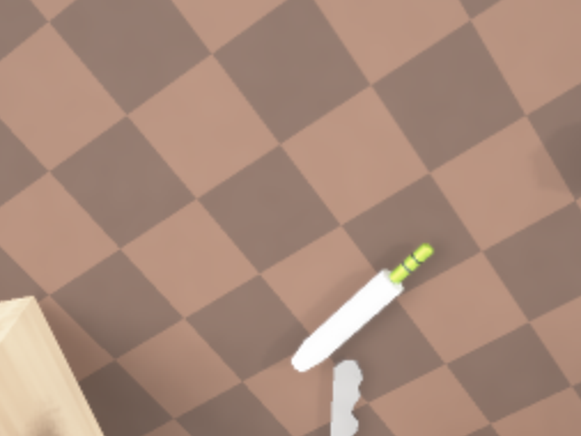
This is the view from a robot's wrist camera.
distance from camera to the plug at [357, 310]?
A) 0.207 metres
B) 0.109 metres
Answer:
A
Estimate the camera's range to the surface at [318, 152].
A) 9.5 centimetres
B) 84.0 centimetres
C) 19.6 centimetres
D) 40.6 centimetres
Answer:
C
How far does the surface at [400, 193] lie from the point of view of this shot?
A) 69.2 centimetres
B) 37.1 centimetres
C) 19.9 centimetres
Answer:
C
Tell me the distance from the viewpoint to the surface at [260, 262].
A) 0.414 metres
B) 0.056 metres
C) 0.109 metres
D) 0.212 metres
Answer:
D
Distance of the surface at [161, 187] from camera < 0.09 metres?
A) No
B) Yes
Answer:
A
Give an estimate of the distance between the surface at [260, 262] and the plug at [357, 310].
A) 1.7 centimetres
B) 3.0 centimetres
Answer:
B
